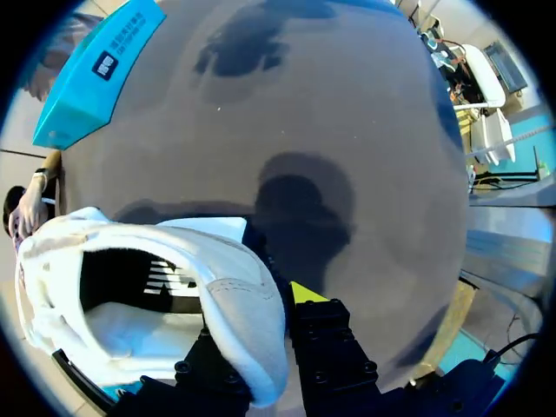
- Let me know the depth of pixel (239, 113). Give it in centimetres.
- approximately 19.2 cm
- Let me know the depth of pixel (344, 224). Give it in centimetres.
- approximately 19.2 cm
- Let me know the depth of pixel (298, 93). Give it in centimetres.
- approximately 18.9 cm
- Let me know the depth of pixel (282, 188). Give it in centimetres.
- approximately 19.4 cm
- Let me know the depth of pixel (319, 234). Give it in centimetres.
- approximately 19.4 cm
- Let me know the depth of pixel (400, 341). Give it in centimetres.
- approximately 19.4 cm
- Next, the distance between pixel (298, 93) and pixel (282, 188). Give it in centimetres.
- approximately 12.1 cm
